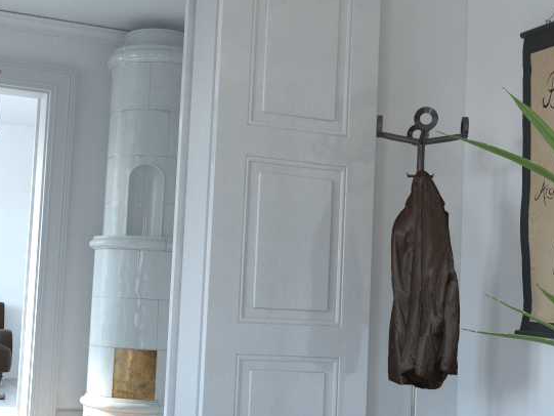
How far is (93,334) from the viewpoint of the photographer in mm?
5814

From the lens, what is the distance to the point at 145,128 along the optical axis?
19.2ft

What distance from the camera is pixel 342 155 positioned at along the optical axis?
3.49 meters

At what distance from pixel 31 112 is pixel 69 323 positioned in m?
3.80

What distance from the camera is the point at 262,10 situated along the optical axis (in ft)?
11.1

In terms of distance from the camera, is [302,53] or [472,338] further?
[472,338]

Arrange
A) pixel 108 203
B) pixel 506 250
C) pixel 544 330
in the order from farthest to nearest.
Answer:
1. pixel 108 203
2. pixel 506 250
3. pixel 544 330

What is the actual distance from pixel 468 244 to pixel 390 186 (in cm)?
41

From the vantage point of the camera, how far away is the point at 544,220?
11.0 feet

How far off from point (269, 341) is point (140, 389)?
101 inches

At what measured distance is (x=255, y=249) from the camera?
3305 millimetres

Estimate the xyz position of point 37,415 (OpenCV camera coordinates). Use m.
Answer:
(-1.58, 1.38, 5.87)

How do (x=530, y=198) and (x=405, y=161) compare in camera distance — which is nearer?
(x=530, y=198)

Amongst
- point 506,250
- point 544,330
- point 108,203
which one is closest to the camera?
point 544,330

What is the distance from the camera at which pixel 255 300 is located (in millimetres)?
3281

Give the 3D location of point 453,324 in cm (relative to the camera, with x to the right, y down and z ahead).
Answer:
(59, 39, 313)

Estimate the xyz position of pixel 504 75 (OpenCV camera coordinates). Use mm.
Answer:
(881, -517, 3669)

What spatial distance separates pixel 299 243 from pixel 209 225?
358mm

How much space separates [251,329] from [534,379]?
1.03 m

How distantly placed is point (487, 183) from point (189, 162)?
1.18 meters

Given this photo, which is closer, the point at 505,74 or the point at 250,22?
the point at 250,22

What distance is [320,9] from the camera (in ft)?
11.5

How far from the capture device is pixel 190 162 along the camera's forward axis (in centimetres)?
350
